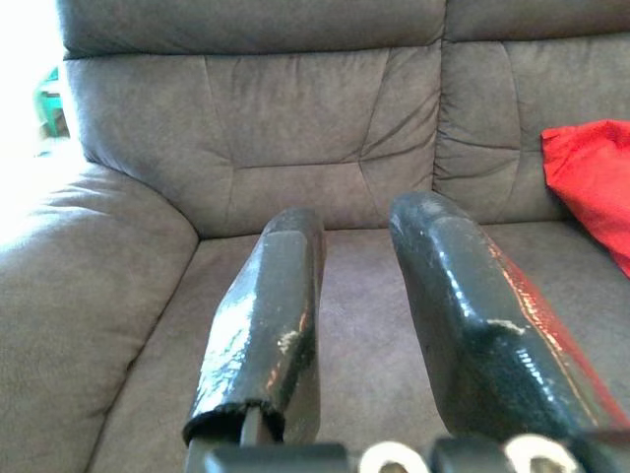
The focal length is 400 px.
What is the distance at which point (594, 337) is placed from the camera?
1.553 feet

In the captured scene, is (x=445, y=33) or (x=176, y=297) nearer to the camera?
(x=176, y=297)

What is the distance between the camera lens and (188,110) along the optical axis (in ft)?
2.171

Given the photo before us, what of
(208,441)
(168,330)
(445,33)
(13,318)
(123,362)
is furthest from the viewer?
(445,33)

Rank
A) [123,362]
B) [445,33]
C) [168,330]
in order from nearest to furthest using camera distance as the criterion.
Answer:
[123,362], [168,330], [445,33]

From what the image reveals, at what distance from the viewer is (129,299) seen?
513 millimetres

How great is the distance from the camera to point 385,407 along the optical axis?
40.8 cm

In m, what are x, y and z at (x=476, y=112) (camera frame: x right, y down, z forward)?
(0.282, -0.204, 0.688)

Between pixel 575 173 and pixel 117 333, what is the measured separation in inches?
28.37

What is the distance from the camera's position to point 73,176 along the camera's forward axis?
0.679m

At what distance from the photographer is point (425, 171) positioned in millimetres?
721

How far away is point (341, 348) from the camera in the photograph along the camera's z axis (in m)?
0.466

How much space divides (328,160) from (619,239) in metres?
0.453

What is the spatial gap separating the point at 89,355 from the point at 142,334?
8.4 cm

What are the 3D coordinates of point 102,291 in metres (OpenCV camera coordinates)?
(-0.265, 0.077, 0.489)

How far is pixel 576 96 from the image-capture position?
2.186ft

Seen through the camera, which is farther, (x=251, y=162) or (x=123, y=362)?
(x=251, y=162)

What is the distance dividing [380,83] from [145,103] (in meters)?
0.399

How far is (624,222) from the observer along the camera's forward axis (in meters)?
0.552

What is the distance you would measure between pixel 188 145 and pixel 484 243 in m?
0.666

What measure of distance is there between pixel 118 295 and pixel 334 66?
48.7cm

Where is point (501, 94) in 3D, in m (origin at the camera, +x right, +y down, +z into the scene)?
(0.320, -0.233, 0.677)

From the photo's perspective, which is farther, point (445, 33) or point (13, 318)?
point (445, 33)
